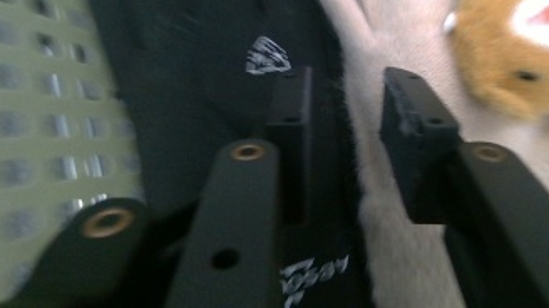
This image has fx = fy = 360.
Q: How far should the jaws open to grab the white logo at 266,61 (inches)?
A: 0.6
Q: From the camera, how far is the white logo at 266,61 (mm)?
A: 134
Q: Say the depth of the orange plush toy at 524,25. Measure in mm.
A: 126
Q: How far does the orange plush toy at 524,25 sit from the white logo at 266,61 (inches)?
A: 3.6
